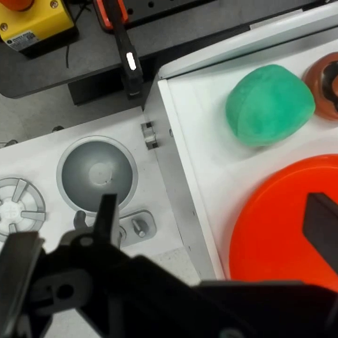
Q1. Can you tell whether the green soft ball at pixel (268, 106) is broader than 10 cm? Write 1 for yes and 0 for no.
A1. 0

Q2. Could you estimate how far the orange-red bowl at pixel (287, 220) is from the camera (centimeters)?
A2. 32.0 cm.

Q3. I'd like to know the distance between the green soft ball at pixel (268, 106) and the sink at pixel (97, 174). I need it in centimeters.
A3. 51.6 cm.

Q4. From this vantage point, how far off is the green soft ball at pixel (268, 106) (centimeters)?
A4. 25.9 cm.

